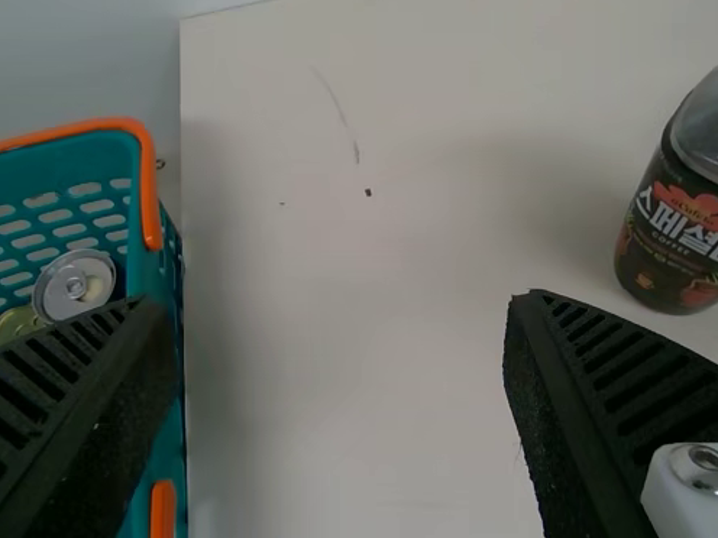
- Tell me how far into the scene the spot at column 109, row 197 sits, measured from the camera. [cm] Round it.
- I'd say 43 cm.
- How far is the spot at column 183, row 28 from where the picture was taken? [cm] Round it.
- I'd say 49 cm.
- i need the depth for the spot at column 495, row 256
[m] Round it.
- It's 0.34 m away.
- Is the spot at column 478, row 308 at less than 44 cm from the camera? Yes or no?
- yes
